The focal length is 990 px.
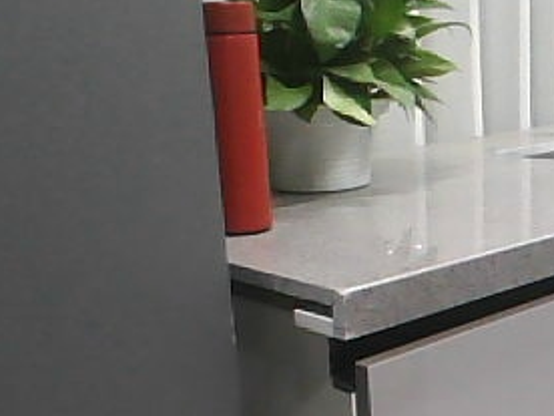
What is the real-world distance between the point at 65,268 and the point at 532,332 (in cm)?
44.3

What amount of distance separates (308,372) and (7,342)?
0.923ft

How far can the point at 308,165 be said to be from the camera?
1.21 metres

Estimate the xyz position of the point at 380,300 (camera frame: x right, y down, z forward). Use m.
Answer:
(0.086, 0.077, 0.817)

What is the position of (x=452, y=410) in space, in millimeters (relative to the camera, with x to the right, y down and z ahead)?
(154, 179, 854)

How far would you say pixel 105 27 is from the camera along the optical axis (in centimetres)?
70.0

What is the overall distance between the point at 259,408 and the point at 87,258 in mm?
282

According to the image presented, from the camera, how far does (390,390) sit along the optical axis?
806 mm

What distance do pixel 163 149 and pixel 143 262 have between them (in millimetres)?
83

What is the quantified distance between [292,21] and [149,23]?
417 mm

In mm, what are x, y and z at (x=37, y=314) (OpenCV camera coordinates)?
(-159, 72, 684)

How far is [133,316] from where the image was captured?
2.416ft

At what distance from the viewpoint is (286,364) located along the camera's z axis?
879mm

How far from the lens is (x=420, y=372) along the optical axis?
2.710 feet

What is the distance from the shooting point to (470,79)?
1699mm

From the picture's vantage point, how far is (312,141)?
120.0 centimetres

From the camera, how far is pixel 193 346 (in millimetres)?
782

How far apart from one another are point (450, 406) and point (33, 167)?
408 millimetres
